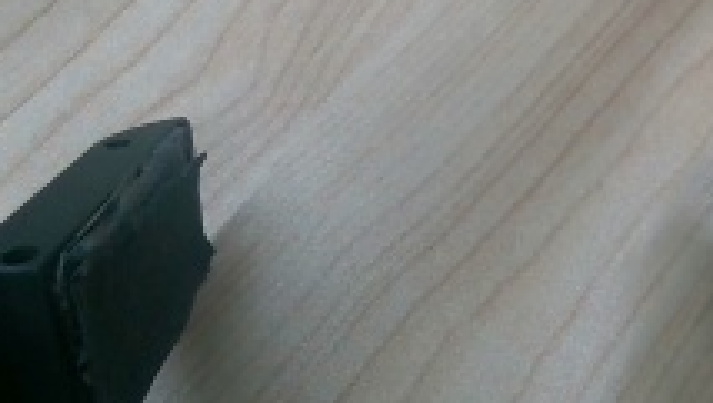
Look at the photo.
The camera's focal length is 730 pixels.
**Of the surface at (x=548, y=168) and the surface at (x=91, y=288), which lies nearer to the camera?**
The surface at (x=91, y=288).

**Find the depth of the surface at (x=524, y=368). [centimetres]**
Roughly 9.5 cm.

**What depth would a depth sensor at the camera report for the surface at (x=694, y=188), in centimetres?**
Roughly 10.3 cm.

**From where this photo was taken, how far away is the surface at (x=608, y=174), in centimetres?**
Roughly 10.5 cm.

**Depth estimate for the surface at (x=264, y=368), please. [centimetres]**
Roughly 9.8 cm.

**What's the camera's distance to the surface at (x=704, y=184), in centimetres?**
Roughly 10.3 cm.

